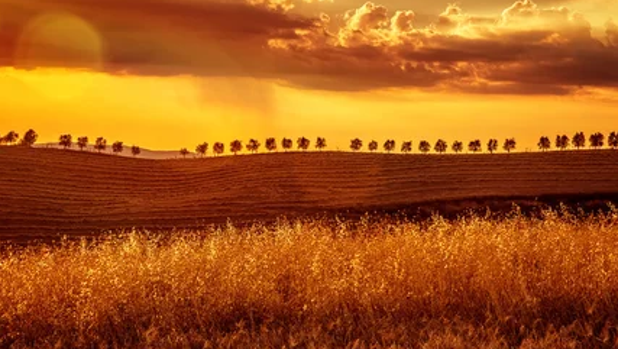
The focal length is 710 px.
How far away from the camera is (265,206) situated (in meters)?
43.8

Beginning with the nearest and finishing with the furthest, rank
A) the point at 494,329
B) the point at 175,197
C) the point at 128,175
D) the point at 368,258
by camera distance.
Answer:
1. the point at 494,329
2. the point at 368,258
3. the point at 175,197
4. the point at 128,175

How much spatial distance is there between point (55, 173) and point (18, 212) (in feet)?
57.6

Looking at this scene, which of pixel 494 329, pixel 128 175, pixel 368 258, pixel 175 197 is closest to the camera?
pixel 494 329

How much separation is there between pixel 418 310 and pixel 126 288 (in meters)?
3.36

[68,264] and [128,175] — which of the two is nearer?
[68,264]

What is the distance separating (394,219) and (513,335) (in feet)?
77.2

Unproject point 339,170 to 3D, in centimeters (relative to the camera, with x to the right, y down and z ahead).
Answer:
(264, -37, 6203)

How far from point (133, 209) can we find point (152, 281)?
37206mm

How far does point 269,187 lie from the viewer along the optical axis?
171 feet

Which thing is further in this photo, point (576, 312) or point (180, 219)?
point (180, 219)

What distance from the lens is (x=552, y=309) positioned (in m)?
7.85

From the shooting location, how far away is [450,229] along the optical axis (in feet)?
43.5

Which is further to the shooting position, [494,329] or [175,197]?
[175,197]

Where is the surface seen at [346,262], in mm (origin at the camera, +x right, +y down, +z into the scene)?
(497, 1167, 9416)

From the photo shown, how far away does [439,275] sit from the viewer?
340 inches

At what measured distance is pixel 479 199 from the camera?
36.0m

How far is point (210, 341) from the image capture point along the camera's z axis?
23.0 feet

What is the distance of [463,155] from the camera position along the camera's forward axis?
72.7 meters

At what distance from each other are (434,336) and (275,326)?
168 cm

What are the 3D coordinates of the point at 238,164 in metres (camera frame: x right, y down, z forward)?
(-6.48, -0.92, 65.33)

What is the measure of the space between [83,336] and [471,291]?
4.34 meters

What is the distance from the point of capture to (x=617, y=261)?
9006 millimetres
